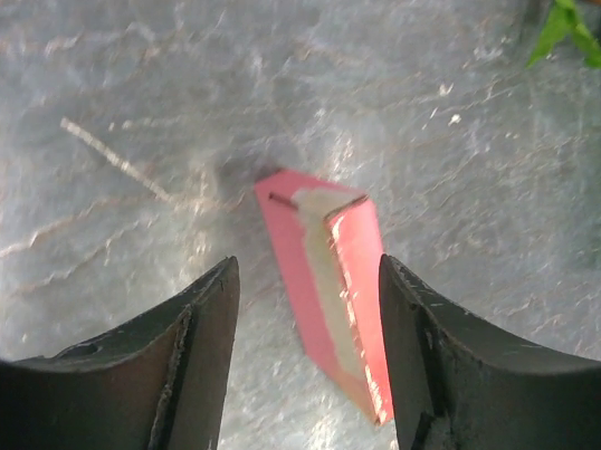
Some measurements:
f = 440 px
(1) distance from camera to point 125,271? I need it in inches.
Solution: The camera is 9.1 in from point 125,271.
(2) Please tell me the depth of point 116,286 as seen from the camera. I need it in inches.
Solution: Approximately 9.1 in.
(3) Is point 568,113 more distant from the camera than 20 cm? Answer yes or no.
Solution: Yes.
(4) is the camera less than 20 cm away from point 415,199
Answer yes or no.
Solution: No.
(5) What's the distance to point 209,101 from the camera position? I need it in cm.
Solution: About 23.2 cm.
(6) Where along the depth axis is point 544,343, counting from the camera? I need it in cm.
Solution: Point 544,343 sits about 45.7 cm away.
